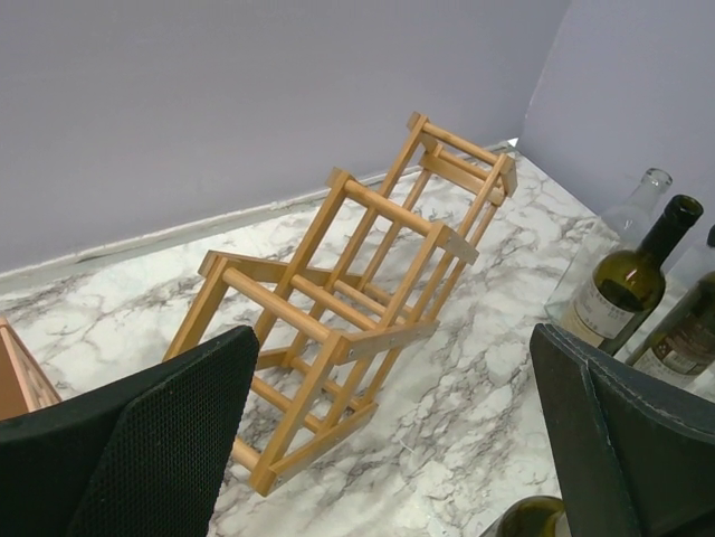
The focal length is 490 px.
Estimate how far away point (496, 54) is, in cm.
84.4
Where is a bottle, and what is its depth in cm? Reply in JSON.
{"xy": [615, 301], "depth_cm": 49.7}
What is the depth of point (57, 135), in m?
0.521
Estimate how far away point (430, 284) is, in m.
0.529
